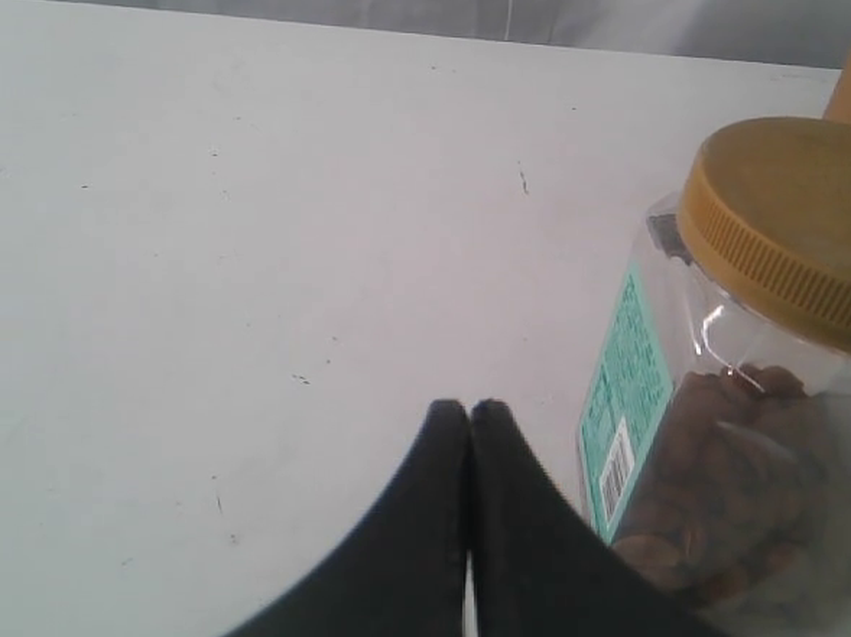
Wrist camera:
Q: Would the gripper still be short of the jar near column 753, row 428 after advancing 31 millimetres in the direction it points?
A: yes
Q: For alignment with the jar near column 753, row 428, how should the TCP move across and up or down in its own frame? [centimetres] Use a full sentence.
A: In the gripper frame, pointing the fingers straight at the jar near column 753, row 428 calls for a shift of 7.5 centimetres to the right and 3.5 centimetres down.
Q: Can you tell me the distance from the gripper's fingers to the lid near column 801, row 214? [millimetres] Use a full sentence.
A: From the fingertips, the distance to the lid near column 801, row 214 comes to 114 millimetres.
